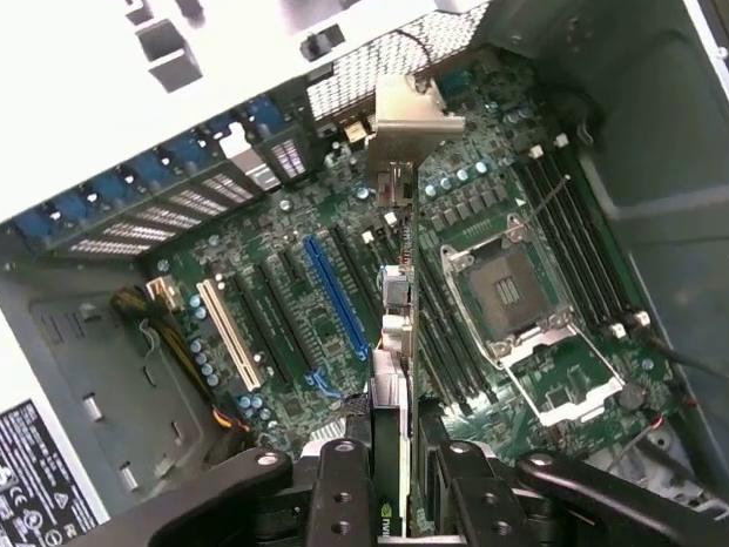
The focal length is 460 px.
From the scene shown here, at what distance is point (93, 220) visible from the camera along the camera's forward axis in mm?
233

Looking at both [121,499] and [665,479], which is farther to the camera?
[665,479]

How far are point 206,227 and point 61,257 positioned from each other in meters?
0.106

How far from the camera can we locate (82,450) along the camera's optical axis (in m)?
0.204

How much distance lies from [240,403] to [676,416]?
0.343 metres

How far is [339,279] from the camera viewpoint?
1.124 feet

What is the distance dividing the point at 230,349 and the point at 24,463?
0.142 m

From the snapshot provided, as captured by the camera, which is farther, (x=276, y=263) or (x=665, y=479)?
(x=665, y=479)

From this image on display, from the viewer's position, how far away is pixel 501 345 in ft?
1.119

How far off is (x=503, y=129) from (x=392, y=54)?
126mm

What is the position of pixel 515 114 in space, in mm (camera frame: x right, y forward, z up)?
(111, 339, 117)

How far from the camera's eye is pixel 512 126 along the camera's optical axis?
34.5 cm

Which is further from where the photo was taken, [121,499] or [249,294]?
[249,294]

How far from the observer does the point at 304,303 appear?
34.3 cm

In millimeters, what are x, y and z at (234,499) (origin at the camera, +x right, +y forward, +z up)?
(-25, 88, -43)

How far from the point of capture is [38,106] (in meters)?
0.354

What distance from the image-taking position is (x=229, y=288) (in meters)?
0.339

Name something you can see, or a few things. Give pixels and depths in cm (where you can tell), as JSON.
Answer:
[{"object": "CPU socket", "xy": [508, 285], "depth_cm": 34.5}, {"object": "gpu", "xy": [391, 342]}]
